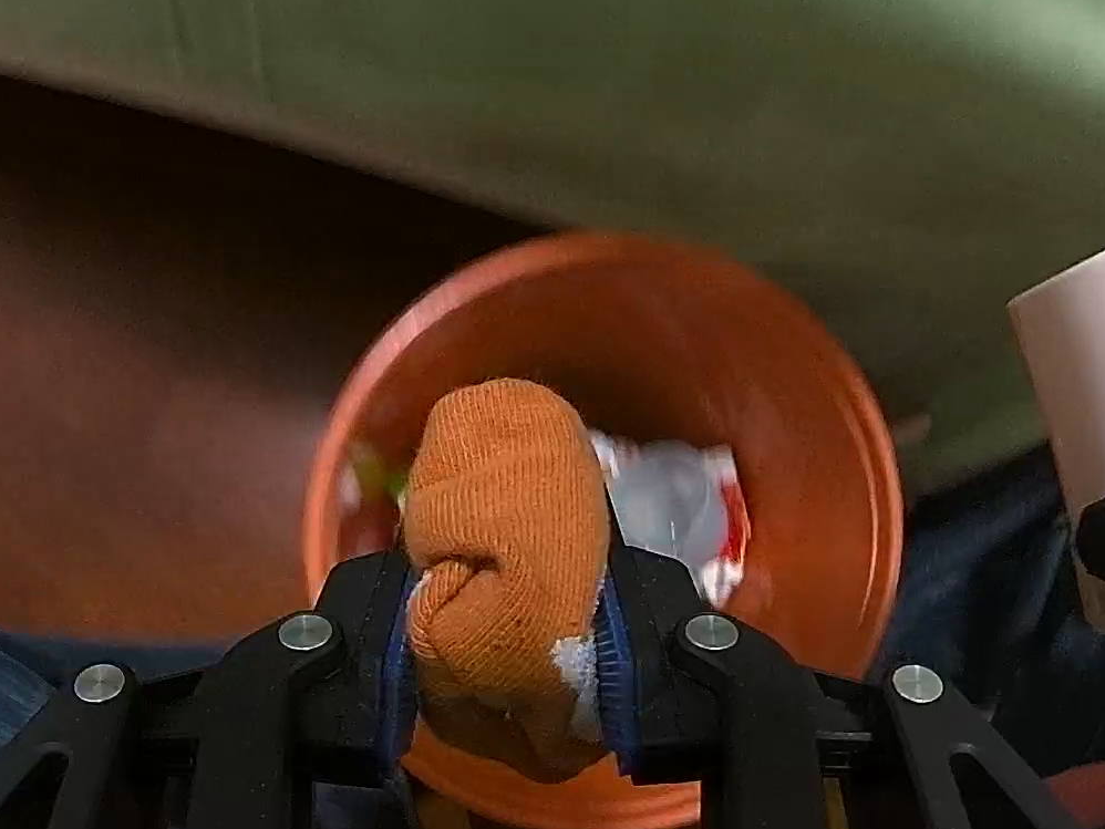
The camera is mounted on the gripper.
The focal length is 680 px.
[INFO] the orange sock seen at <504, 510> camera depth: 0.094 meters.
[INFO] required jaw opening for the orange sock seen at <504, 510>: 0.024 meters.
